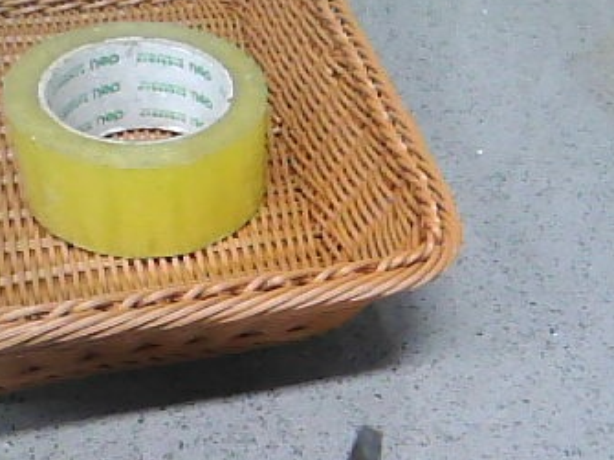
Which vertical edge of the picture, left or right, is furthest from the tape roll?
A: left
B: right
B: right
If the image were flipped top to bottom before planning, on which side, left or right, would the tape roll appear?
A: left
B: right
A: left
